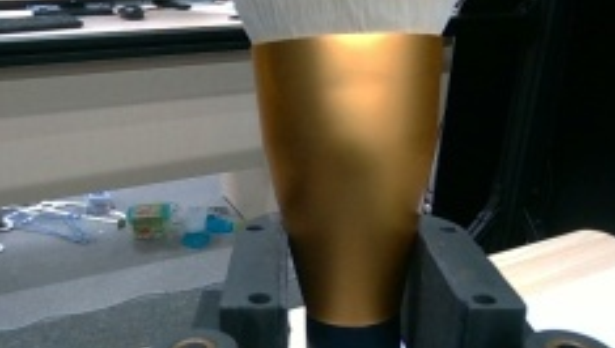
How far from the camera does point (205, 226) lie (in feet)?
6.588

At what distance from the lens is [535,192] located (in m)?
1.439

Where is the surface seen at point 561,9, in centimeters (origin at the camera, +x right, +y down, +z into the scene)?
(54.7, -35.4, 125.9)

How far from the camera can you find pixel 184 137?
1616 mm

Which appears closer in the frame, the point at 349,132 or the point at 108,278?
the point at 349,132

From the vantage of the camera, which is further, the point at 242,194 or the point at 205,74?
the point at 242,194

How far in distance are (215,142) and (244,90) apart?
173 mm

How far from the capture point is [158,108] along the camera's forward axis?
1.546m

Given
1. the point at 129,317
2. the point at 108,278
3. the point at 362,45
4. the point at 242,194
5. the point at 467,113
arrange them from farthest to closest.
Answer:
the point at 242,194 → the point at 108,278 → the point at 129,317 → the point at 467,113 → the point at 362,45

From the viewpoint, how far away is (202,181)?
7.471 ft

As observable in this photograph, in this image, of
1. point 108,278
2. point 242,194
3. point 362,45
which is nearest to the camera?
point 362,45

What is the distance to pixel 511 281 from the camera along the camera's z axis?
0.561 metres

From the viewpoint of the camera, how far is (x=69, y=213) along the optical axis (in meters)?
2.117

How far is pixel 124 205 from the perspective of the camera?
2.164m

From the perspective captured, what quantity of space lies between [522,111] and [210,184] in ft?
4.250

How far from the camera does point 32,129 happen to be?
4.595 ft

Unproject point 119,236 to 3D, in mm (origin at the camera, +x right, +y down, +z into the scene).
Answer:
(-660, 221, 1967)

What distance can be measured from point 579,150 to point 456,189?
31.3 centimetres

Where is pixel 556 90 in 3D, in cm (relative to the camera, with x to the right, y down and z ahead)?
(57.6, -19.3, 134.1)

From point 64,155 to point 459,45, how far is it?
1015mm

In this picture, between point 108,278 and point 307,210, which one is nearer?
point 307,210

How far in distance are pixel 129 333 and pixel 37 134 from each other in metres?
0.563

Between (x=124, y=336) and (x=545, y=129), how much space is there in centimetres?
118.6
